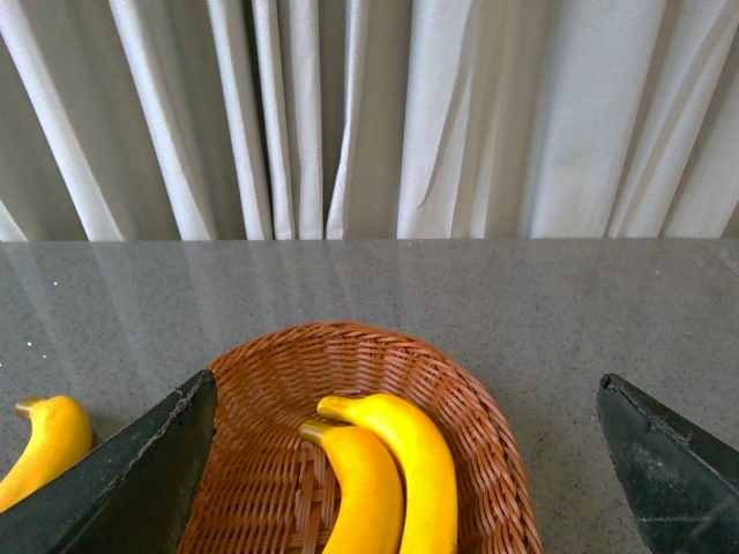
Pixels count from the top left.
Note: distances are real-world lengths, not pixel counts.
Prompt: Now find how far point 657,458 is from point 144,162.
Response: Around 0.69 m

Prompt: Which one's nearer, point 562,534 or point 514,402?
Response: Point 562,534

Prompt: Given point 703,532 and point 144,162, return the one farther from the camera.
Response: Point 144,162

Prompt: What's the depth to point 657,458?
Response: Around 0.08 m

